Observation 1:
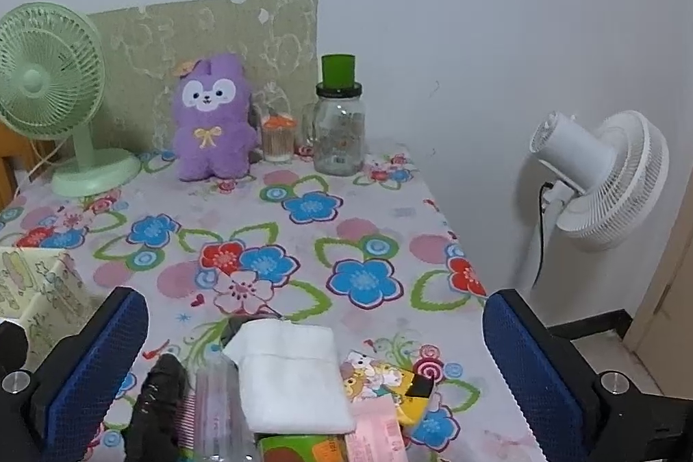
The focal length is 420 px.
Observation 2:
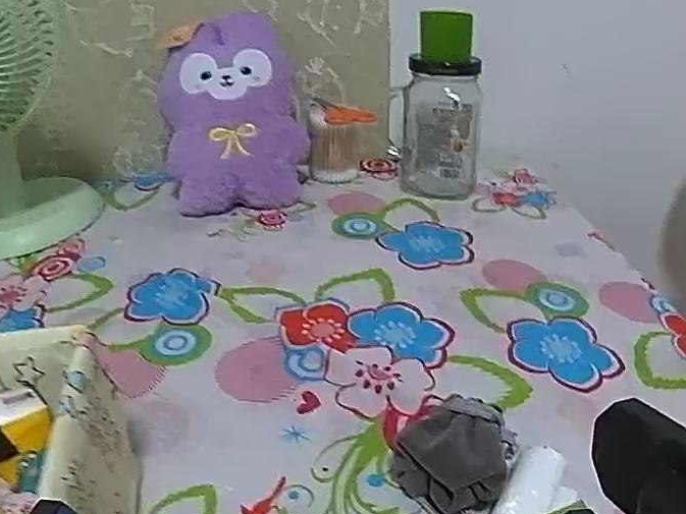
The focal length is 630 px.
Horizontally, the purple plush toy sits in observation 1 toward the left.
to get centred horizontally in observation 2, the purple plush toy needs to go right.
